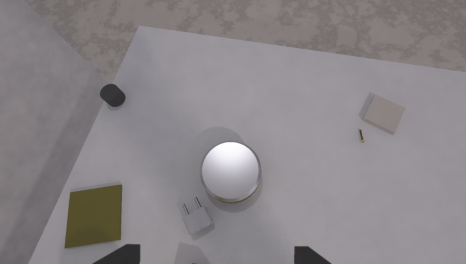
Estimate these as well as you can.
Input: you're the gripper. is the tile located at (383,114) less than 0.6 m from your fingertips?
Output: Yes.
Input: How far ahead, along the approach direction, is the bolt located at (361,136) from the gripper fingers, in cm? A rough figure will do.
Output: 25 cm.
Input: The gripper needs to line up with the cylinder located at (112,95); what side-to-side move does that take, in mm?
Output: Left: 191 mm.
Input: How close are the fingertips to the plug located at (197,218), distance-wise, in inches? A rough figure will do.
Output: 8 in.
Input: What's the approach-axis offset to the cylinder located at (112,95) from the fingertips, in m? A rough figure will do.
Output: 0.28 m.
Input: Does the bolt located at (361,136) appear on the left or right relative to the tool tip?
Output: Right.
